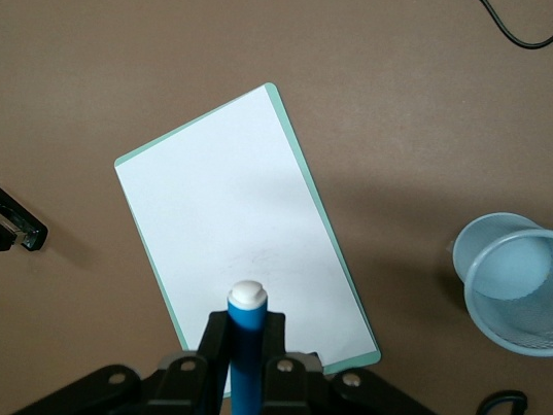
### quick q: the blue marker @ column 244, row 378 farther from cam than pixel column 410, row 118?
nope

### quick q: pixel column 180, row 13 farther from cam than pixel column 3, row 105?
nope

### quick q: pixel column 456, row 211 farther from cam than pixel column 201, row 320?
nope

### quick q: pixel column 9, row 370 farther from cam than pixel column 269, row 23?
yep

